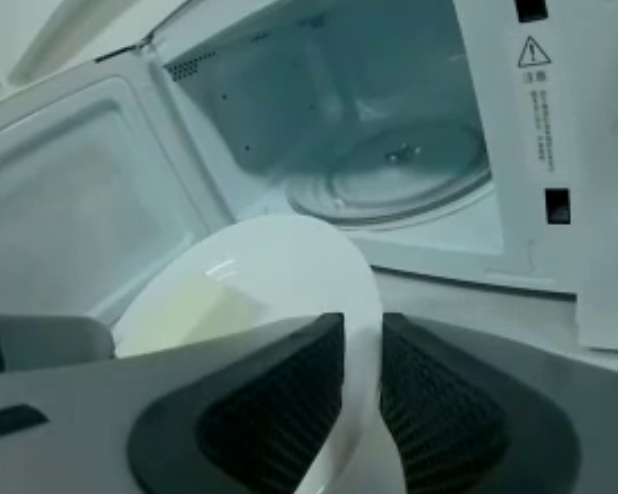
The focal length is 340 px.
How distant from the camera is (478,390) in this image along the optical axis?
2.83 inches

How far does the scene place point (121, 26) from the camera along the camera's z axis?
1.188 m

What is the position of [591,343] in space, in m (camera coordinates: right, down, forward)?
(0.144, 0.061, 0.150)

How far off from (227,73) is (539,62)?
325mm

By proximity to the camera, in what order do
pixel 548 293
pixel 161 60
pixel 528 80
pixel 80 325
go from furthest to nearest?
pixel 161 60
pixel 548 293
pixel 80 325
pixel 528 80

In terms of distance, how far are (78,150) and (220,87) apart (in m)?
0.156

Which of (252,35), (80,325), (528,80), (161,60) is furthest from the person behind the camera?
(252,35)

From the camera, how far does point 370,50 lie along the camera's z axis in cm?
41.6

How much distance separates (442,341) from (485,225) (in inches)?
5.65

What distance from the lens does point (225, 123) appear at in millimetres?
353

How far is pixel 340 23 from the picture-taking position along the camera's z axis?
16.08 inches

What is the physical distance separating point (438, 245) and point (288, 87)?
314mm

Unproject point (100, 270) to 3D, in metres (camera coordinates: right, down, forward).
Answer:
(-0.196, 0.030, 0.318)

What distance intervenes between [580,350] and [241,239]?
0.199 metres

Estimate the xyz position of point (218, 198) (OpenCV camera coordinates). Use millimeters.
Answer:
(-98, -49, 369)

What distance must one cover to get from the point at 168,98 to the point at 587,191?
0.341 m

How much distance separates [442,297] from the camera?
0.814 feet

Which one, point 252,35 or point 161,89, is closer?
point 161,89

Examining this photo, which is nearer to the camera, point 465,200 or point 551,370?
point 551,370

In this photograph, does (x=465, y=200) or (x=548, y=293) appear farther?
(x=465, y=200)

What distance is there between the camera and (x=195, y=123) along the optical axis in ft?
1.075

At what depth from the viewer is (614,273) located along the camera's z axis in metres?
0.115

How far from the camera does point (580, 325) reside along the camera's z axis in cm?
14.7
